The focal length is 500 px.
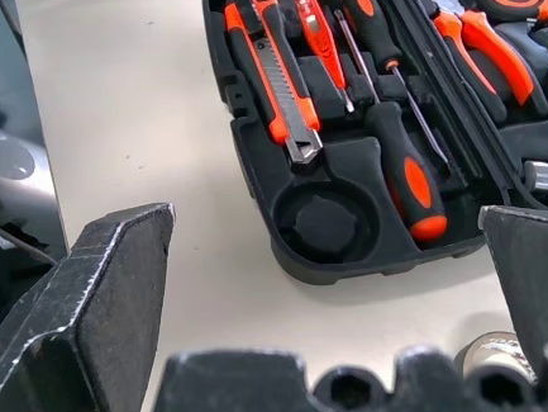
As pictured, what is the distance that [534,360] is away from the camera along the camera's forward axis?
0.08 metres

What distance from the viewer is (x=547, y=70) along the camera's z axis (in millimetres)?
340

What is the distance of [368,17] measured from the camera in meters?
0.35

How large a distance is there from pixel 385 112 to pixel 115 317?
10.38 inches

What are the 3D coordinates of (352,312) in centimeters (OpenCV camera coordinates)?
(4.0, 5.4, 25.3)

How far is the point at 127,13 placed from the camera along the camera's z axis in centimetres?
36.9

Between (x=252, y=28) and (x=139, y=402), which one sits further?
(x=252, y=28)

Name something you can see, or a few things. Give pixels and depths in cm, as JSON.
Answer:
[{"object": "slim orange tester", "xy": [314, 17], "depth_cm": 34.9}, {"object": "orange utility knife", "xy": [271, 70], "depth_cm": 31.9}]

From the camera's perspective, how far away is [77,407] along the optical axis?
6.2cm

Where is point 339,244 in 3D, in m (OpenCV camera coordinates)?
(0.035, 0.020, 0.264)

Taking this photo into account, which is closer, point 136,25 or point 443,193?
point 443,193

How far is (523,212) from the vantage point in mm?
86

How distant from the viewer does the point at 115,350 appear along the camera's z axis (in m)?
0.07

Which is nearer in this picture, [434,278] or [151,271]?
[151,271]

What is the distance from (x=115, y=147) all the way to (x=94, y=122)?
0.03 metres

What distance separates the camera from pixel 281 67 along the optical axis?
31.9 centimetres

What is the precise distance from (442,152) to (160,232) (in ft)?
0.81

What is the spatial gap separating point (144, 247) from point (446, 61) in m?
0.30
